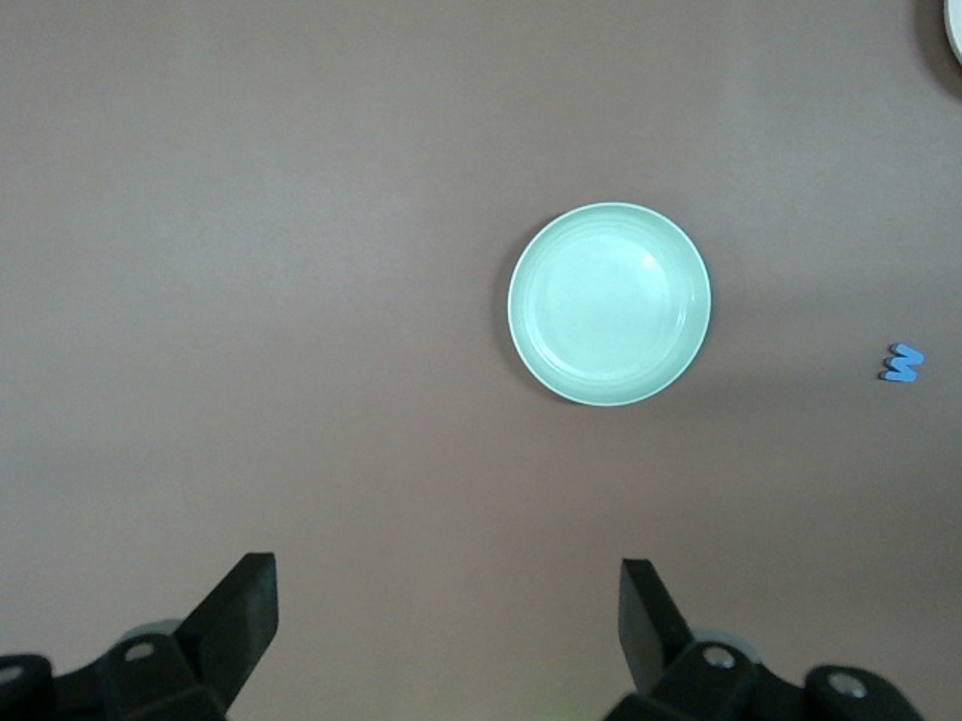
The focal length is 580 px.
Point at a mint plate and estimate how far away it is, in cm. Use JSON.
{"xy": [609, 305], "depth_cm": 59.0}
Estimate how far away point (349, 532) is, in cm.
63.6
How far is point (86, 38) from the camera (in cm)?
55.0
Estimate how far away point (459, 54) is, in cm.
55.5
